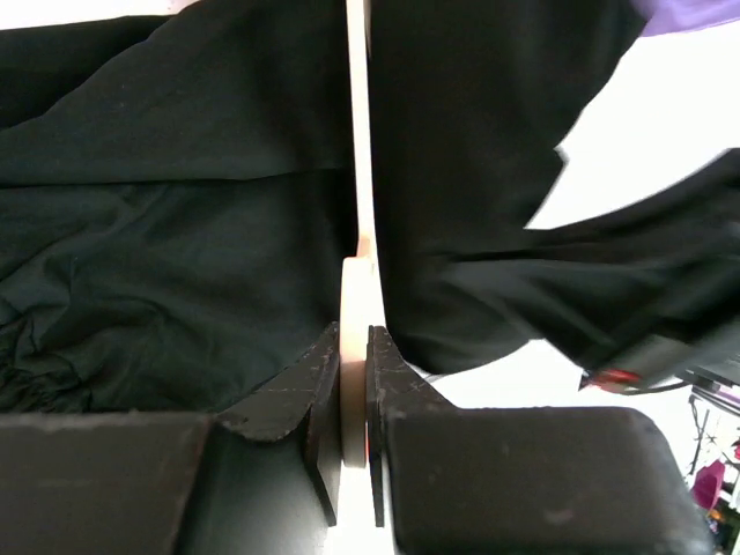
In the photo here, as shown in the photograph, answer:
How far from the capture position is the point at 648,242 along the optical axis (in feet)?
0.58

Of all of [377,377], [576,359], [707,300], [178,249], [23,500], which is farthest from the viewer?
[178,249]

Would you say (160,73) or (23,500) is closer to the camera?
(23,500)

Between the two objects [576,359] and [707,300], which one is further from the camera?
[576,359]

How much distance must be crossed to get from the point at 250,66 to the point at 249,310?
0.15 metres

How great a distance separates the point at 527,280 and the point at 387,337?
0.11 m

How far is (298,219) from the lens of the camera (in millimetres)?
291

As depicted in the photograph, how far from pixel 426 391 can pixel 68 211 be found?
0.23m

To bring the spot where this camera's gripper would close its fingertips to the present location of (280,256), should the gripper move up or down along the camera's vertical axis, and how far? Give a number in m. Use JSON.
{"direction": "up", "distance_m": 0.034}

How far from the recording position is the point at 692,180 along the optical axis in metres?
0.18

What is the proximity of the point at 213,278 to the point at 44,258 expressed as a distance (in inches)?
3.42

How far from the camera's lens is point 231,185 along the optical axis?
27.2cm

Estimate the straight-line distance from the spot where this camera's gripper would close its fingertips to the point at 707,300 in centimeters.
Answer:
13.3

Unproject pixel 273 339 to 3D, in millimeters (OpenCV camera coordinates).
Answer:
(-67, 37, 302)

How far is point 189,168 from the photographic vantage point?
9.76 inches

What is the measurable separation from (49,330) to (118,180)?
9.0 cm

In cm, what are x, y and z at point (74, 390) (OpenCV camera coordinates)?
(-17.3, 6.2, 25.9)

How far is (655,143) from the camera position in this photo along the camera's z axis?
514mm

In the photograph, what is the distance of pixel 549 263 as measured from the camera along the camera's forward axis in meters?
0.20

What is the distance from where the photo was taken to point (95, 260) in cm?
24.7

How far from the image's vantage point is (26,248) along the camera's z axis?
0.23 metres

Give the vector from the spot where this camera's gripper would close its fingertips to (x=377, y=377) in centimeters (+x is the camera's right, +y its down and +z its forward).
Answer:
(0.7, 0.4, -5.4)

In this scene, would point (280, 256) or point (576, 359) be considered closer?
point (576, 359)

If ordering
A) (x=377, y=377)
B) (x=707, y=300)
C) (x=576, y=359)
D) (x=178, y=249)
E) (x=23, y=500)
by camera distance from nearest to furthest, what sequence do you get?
(x=23, y=500) < (x=377, y=377) < (x=707, y=300) < (x=576, y=359) < (x=178, y=249)

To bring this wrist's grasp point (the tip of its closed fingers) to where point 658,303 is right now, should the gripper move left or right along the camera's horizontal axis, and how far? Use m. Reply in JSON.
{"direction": "right", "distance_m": 0.120}

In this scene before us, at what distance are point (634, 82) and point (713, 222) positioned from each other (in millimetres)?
379

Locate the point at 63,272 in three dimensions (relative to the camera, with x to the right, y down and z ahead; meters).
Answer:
(-0.166, -0.006, 0.239)
